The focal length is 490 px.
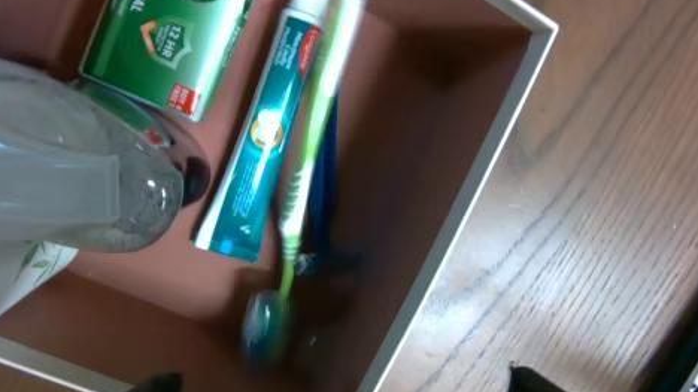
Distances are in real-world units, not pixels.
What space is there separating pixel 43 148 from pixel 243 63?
6.03 inches

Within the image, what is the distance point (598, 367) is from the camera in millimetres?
306

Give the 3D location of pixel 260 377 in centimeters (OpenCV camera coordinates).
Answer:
(-4.3, 8.8, 22.8)

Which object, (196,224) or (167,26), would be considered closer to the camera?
(167,26)

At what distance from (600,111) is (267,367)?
23.5 centimetres

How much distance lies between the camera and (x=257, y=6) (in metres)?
0.243

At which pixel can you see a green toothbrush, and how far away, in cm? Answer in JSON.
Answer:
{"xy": [299, 178], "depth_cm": 24.2}

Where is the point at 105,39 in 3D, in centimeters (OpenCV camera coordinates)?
(-10.4, -6.7, 20.7)

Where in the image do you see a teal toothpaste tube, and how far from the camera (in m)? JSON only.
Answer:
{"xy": [258, 148], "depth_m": 0.232}

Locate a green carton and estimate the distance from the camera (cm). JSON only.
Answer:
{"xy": [175, 21], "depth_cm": 20.8}

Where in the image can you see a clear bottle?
(17,191)

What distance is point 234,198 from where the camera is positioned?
236 millimetres

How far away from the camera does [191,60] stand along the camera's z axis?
213 millimetres

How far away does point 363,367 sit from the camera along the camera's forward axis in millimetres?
194

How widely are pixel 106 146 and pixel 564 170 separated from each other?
9.69 inches

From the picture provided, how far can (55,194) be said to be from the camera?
0.111 metres

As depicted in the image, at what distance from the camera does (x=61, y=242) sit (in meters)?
0.127

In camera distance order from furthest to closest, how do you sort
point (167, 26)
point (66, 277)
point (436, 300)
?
point (436, 300) > point (66, 277) > point (167, 26)

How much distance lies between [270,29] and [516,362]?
0.239 metres

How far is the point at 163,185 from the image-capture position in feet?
0.489

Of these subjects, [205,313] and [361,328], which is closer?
[361,328]
